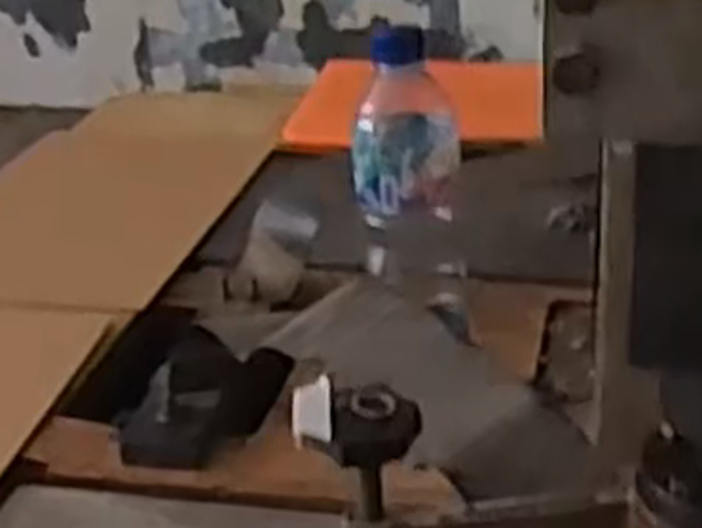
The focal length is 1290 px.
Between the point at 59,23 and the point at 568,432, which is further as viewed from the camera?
the point at 59,23

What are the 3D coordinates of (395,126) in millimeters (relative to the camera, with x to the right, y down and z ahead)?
(27, -83, 770)

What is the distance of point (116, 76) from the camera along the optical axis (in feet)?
6.572

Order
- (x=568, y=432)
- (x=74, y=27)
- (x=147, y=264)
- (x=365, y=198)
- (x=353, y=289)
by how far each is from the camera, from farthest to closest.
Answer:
(x=74, y=27)
(x=147, y=264)
(x=365, y=198)
(x=353, y=289)
(x=568, y=432)

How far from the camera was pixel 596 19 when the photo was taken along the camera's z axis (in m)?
0.329

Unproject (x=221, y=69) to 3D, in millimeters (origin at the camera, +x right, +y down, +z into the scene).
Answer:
(-199, -299, 1968)

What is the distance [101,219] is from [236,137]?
0.195 m

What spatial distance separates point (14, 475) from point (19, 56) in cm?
139.3

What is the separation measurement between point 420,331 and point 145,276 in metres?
0.547

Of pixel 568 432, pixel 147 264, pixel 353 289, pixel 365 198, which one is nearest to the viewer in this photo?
pixel 568 432

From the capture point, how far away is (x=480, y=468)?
50.6cm

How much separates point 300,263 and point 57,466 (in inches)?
8.72

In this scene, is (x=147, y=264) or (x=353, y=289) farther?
(x=147, y=264)

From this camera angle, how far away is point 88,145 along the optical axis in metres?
1.236

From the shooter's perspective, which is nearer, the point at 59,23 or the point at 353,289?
the point at 353,289

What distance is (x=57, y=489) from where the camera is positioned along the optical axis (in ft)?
2.452

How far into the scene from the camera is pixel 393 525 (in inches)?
17.48

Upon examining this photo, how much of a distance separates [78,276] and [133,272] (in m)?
0.046

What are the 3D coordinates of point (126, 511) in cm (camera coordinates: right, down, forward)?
(-12.3, 13.6, 72.7)

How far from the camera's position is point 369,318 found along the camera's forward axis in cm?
58.8

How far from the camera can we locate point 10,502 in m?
0.739

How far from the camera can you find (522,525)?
1.454ft

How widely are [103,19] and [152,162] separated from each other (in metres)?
0.843
